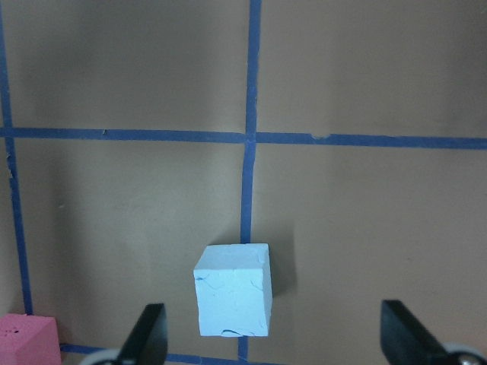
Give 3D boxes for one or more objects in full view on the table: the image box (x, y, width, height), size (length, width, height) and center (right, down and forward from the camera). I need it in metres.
light blue foam block: [193, 243, 79, 94], [0.063, 0.061, 0.059], [-0.005, 0.093, 0.321] m

